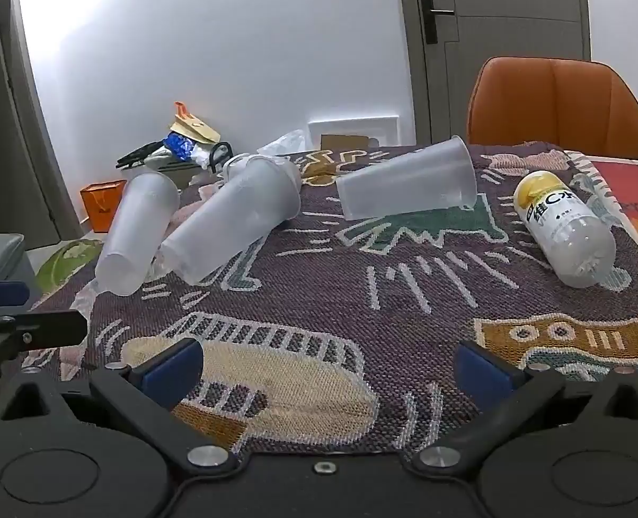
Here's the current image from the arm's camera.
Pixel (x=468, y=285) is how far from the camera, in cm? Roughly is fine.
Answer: 32
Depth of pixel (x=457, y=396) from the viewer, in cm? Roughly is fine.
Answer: 23
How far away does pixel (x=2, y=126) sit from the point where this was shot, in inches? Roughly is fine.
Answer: 83
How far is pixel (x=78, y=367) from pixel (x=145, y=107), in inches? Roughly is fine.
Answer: 86
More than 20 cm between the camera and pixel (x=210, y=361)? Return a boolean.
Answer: True
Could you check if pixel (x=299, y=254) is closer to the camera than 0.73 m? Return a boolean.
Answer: True
